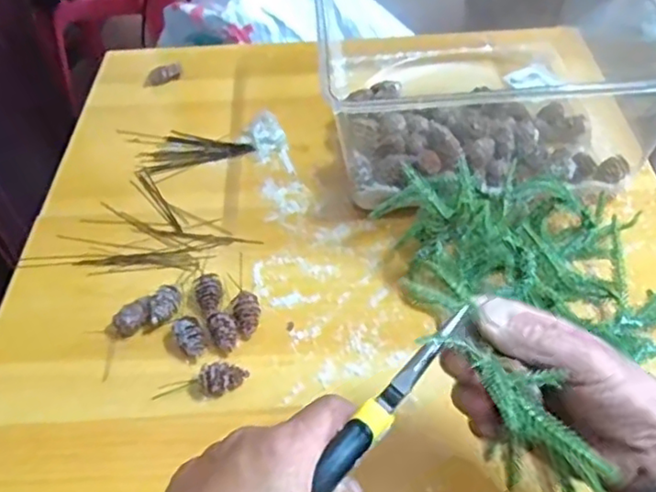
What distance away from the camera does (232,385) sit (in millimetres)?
479

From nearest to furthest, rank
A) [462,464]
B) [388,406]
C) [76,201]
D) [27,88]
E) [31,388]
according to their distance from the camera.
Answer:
[388,406], [462,464], [31,388], [76,201], [27,88]

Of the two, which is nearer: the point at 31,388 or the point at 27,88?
the point at 31,388

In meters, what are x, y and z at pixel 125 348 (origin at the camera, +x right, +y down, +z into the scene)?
(-0.161, 0.081, 0.508)

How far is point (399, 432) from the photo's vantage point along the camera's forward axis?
1.452ft

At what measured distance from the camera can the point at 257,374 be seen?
489mm

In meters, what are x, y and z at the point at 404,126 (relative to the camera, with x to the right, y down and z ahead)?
(0.069, -0.109, 0.582)

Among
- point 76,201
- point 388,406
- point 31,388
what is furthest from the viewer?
point 76,201

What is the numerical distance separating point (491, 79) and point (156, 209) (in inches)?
15.66

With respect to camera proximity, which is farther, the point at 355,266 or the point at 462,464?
the point at 355,266

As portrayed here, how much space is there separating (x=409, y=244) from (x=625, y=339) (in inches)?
7.26

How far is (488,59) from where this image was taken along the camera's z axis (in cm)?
74.1

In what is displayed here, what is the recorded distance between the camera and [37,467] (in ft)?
1.455

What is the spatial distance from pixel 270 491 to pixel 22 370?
0.308 m

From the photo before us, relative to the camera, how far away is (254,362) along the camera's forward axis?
49.5 cm

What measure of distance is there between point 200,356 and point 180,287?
69 millimetres

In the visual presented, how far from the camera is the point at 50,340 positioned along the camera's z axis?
1.689 ft

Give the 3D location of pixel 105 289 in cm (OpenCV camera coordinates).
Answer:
(-19.0, 3.7, 54.7)

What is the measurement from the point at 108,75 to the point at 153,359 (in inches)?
15.98

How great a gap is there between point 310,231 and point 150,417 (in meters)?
0.213

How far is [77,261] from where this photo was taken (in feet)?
1.874

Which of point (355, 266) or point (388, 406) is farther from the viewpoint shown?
point (355, 266)

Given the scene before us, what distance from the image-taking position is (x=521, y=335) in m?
0.327
